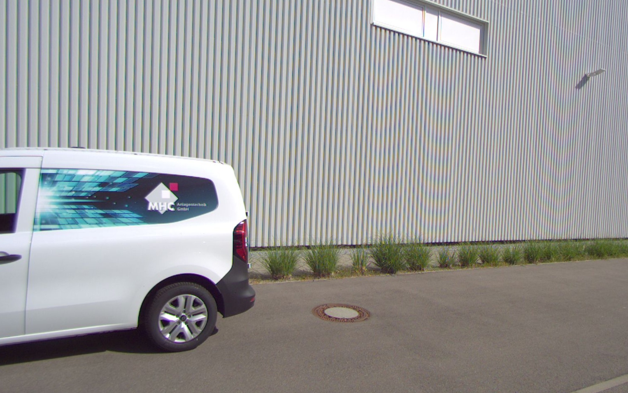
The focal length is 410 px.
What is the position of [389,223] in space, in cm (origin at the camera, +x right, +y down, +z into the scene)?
(203, 70, 1085)

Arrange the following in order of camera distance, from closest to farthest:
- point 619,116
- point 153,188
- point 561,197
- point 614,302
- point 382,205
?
point 153,188 → point 614,302 → point 382,205 → point 561,197 → point 619,116

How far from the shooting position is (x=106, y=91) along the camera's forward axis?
25.6 ft

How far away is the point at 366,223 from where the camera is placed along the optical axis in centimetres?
1052

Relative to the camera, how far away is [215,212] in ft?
13.3

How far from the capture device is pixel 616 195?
16023mm

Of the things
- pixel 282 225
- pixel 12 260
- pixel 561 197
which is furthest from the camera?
pixel 561 197

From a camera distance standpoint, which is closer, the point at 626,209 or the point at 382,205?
the point at 382,205

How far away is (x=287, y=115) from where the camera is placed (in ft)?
30.9

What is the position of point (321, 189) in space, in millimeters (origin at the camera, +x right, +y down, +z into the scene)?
(195, -157, 9939)

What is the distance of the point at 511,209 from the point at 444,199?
10.1 ft

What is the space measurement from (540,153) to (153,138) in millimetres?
12314

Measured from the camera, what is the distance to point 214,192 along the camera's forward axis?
160 inches

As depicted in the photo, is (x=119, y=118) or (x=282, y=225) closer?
(x=119, y=118)

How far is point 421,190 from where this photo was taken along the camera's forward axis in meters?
11.3

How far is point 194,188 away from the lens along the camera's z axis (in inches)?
156

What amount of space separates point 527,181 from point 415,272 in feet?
26.4

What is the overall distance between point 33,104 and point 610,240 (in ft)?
47.5

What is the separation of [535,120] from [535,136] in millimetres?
506

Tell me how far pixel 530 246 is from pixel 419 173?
3.38 m

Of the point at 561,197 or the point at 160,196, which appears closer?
the point at 160,196

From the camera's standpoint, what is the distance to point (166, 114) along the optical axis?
27.1 ft

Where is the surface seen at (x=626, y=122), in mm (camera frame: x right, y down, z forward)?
(12858, -2934, 16158)
